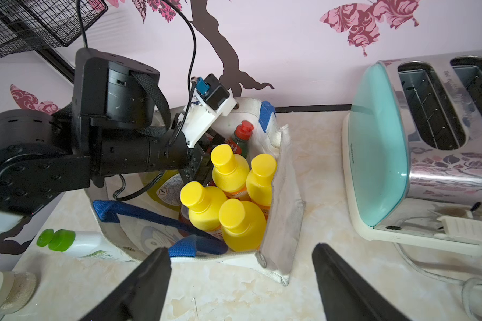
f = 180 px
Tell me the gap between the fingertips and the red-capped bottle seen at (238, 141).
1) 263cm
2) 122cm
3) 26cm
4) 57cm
3
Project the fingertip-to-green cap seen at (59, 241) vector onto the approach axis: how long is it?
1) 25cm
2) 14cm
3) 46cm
2
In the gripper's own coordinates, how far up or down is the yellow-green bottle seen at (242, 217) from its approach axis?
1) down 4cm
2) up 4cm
1
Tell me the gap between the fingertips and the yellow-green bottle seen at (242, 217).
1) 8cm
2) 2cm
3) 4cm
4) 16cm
1
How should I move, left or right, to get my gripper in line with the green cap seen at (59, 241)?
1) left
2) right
1
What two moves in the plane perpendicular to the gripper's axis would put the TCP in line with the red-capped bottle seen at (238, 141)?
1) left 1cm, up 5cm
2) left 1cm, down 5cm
2
